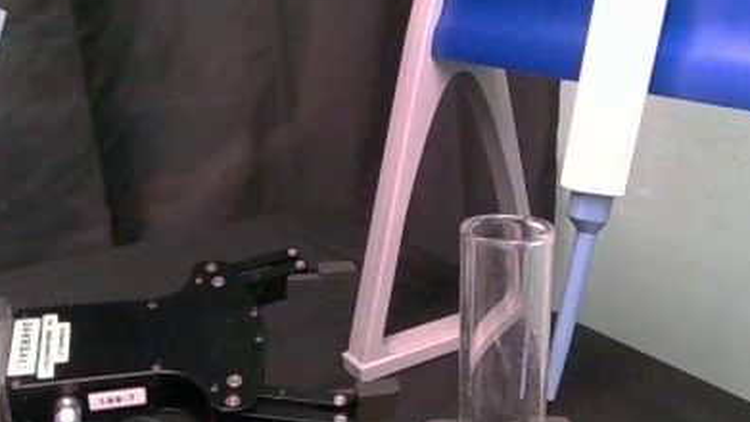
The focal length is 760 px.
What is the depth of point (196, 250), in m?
0.70
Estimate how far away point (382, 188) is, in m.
0.49
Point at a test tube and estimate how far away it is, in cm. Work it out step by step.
Position in the image: (507, 248)
Opposite edges: (458, 405), (543, 406)
Size in the image = √((543 − 458)² + (406 − 405)²) = 85 px
Real size ≈ 1.5 cm
Depth = focal length × real size ÷ size in the image = 760 × 1.5 ÷ 85 = 13.4 cm
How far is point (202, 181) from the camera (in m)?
0.76
